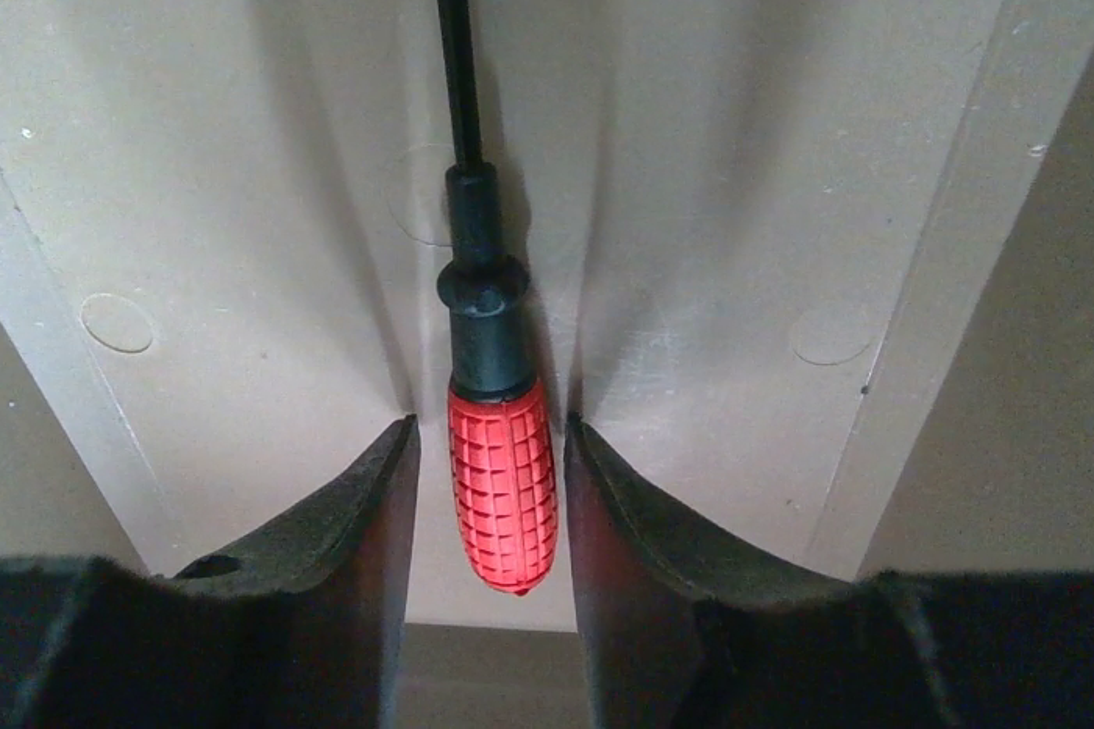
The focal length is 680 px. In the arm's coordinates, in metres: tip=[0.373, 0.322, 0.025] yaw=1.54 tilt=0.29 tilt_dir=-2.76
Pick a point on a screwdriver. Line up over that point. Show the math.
Screwdriver: at (504, 486)
Spot straight below the gripper: (491, 430)
Offset right in the image ≈ 0.005 m
Offset up in the image ≈ -0.002 m
Image right, in the arm's axes = (cos(yaw), sin(yaw)) = (cos(1.54), sin(1.54)) = (0.031, 1.000)
Image up, in the arm's axes = (-sin(yaw), cos(yaw)) = (-1.000, 0.031)
Move = offset right × image right + offset up × image up = 0.005 × (0.031, 1.000) + (-0.002) × (-1.000, 0.031) = (0.002, 0.005) m
Goal = tip + move = (0.373, 0.322) + (0.002, 0.005) = (0.375, 0.327) m
Distance to move = √(0.002² + 0.005²) = 0.005 m
Already lined up (within 0.02 m)? 0.005 < 0.02, so yes
